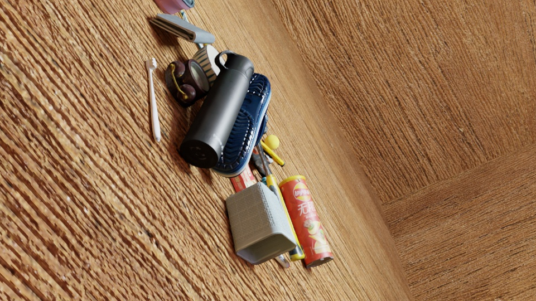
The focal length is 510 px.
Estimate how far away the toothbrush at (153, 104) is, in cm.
83.3
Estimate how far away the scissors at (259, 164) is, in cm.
127.0
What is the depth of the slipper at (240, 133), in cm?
98.9
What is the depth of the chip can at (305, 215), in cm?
126.3
